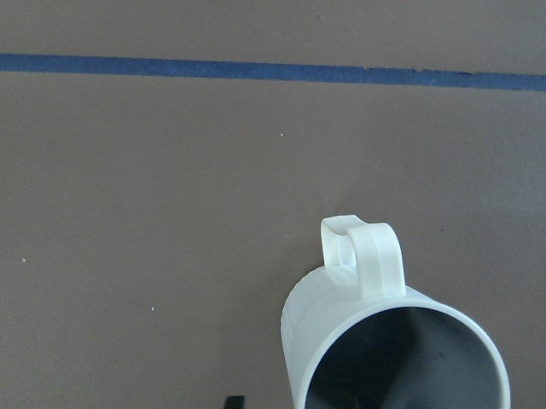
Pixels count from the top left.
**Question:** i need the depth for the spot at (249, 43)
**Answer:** The spot at (249, 43) sits about 23.4 centimeters away.

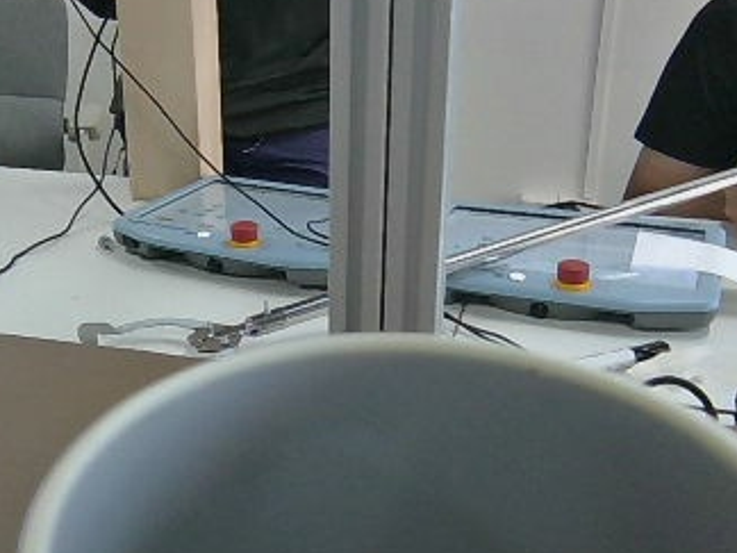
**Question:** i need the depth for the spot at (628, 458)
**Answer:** The spot at (628, 458) sits about 12.7 centimeters away.

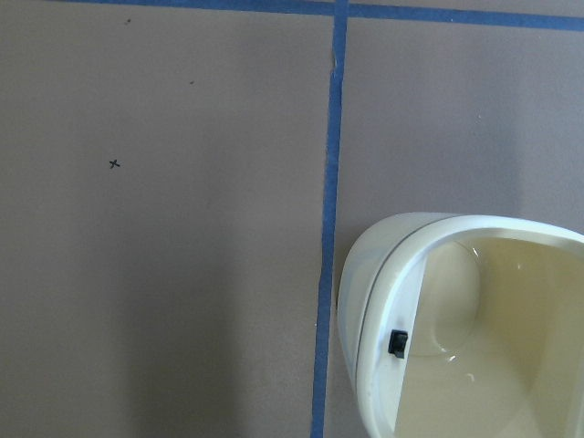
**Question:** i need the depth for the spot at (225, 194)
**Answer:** The spot at (225, 194) sits about 32.5 centimeters away.

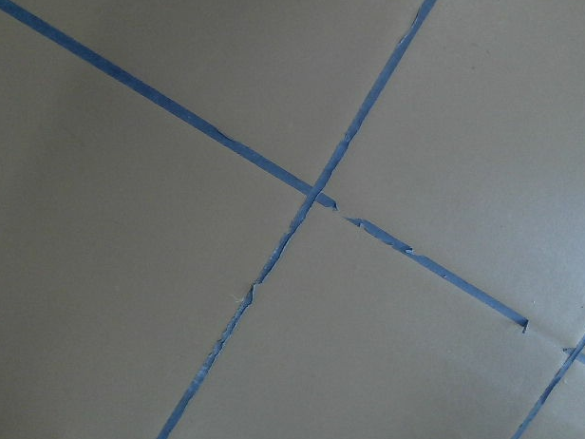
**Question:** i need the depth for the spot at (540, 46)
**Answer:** The spot at (540, 46) sits about 44.1 centimeters away.

